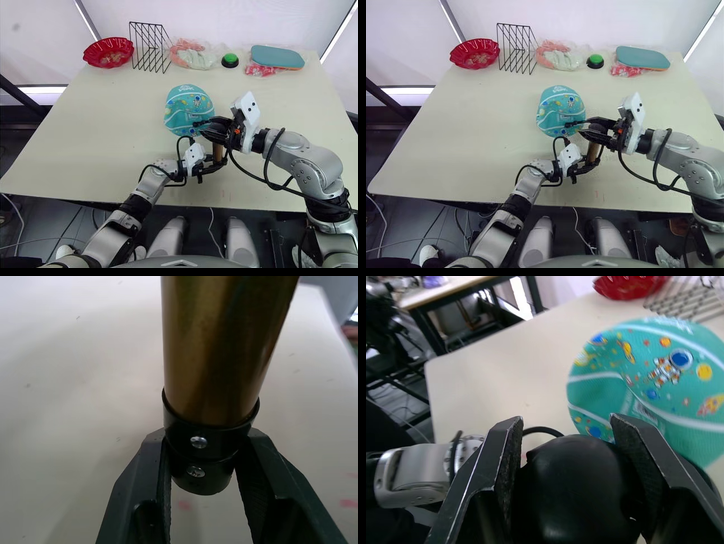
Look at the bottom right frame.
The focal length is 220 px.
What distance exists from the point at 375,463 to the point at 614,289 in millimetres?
772

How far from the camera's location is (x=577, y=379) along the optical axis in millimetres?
268

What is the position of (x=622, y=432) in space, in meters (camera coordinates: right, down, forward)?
(0.031, 0.010, 0.086)

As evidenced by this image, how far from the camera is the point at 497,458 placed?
65 mm

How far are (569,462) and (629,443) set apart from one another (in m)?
0.024

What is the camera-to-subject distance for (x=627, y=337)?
0.211 metres

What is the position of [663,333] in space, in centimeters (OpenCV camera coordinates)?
(10.6, -6.6, 19.1)

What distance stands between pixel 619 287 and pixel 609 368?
2.020 feet

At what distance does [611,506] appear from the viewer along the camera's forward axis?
0.063 meters

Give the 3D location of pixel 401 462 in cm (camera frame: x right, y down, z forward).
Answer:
(-15.8, 6.1, 24.2)

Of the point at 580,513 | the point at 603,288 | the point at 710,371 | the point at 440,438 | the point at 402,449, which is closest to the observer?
the point at 580,513

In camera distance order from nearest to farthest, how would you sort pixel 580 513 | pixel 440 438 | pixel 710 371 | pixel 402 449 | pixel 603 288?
1. pixel 580 513
2. pixel 710 371
3. pixel 402 449
4. pixel 440 438
5. pixel 603 288

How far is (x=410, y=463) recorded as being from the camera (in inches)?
9.52

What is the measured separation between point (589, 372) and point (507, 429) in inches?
7.64

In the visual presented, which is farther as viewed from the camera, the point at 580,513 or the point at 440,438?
the point at 440,438

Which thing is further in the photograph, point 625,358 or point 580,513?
point 625,358

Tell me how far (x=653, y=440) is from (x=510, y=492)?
0.048 m

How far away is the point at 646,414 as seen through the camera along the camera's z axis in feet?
0.729

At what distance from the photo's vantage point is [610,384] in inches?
9.65

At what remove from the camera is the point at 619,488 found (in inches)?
2.62

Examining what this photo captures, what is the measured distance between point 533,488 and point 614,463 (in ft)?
0.092

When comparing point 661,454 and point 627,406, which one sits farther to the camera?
point 627,406

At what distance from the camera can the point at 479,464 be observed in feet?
0.209
